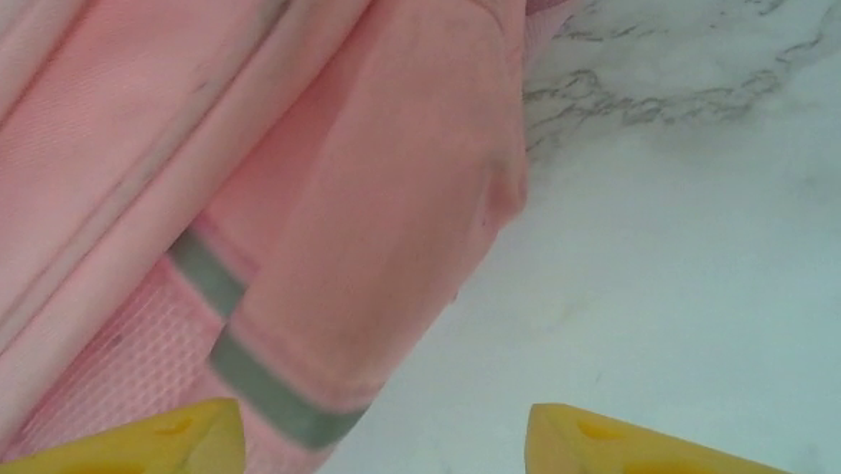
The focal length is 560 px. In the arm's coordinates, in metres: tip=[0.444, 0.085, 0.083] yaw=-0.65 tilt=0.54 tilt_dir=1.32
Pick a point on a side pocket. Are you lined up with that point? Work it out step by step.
Side pocket: pixel (355, 236)
Spot straight below the gripper: (442, 343)
Offset right in the picture ≈ -0.011 m
Offset up in the picture ≈ 0.031 m
Picture right, in the arm's axes = (cos(yaw), sin(yaw)) = (cos(-0.65), sin(-0.65)) = (0.796, -0.605)
Picture up, in the arm's axes = (-sin(yaw), cos(yaw)) = (0.605, 0.796)
Move = offset right · picture right + offset up · picture up = -0.011 · (0.796, -0.605) + 0.031 · (0.605, 0.796) = (0.010, 0.031) m
Target = tip + move = (0.444, 0.085) + (0.010, 0.031) = (0.454, 0.116) m
Distance to move = √(0.010² + 0.031²) = 0.033 m
Lined up (within 0.02 m)? 0.033 ≥ 0.02, so no
